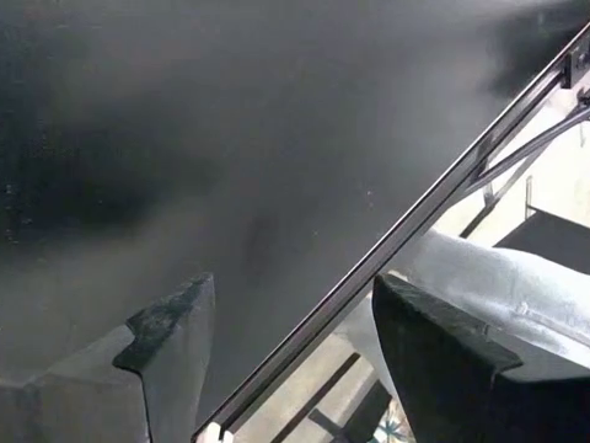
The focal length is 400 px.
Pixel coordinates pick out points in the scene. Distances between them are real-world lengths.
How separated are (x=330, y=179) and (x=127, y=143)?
0.08 m

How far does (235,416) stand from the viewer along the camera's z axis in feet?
0.60

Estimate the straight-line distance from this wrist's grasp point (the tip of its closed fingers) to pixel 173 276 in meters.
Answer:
0.05

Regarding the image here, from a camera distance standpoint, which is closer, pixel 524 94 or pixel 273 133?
pixel 273 133

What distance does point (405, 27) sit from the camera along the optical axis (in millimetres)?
156

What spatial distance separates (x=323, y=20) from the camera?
133mm

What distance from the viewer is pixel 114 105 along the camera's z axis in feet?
0.34

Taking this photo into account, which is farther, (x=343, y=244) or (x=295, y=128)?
(x=343, y=244)

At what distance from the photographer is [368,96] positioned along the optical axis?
0.16m

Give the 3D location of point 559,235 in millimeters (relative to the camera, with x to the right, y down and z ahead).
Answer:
(1371, 74, 2174)

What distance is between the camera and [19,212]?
0.10m

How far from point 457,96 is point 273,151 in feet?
0.34

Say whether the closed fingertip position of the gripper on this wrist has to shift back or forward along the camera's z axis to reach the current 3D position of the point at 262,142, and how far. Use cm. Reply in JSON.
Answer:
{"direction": "forward", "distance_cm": 2.7}

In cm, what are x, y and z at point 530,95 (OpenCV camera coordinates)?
(12.9, -6.9, 22.9)

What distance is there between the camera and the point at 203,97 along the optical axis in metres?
0.12

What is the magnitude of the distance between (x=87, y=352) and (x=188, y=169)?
0.07 metres

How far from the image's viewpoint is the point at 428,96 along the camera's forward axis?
180 mm

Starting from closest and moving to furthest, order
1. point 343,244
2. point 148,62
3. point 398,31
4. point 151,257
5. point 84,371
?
1. point 84,371
2. point 148,62
3. point 151,257
4. point 398,31
5. point 343,244

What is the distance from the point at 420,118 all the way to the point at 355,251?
2.60 inches

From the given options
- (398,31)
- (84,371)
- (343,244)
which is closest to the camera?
(84,371)

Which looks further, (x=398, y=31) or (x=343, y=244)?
(x=343, y=244)

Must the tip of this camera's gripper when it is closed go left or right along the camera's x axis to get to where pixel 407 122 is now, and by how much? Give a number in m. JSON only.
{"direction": "right", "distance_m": 0.048}

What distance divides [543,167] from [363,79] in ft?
8.51

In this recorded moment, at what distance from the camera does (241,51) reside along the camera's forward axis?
120 mm

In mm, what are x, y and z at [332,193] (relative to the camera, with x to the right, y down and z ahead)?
(15, -11, 166)

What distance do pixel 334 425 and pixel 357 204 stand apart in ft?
5.41

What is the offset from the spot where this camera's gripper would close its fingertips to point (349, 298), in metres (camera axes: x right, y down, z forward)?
(0.026, 0.018, 0.089)
